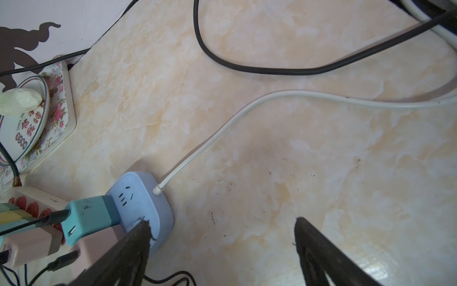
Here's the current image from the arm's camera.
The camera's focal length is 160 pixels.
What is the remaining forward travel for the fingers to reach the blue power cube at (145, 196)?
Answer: roughly 87 mm
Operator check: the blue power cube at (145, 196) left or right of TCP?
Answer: left
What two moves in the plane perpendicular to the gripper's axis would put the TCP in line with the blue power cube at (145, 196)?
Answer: 99 mm to the left; 64 mm down
